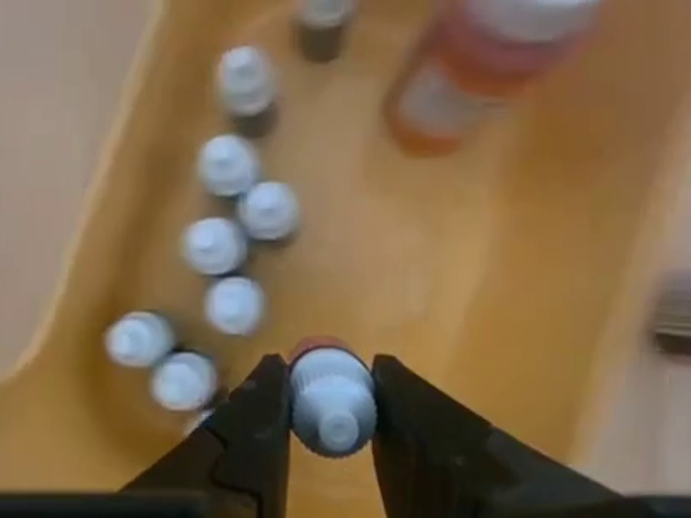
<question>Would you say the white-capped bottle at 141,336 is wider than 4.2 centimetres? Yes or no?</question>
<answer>no</answer>
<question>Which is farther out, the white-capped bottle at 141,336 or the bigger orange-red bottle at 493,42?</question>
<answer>It would be the white-capped bottle.</answer>
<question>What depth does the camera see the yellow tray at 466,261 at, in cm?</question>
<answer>Estimated at 20.2 centimetres.</answer>
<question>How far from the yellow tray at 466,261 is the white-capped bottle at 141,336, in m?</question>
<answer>Looks like 0.121 metres.</answer>
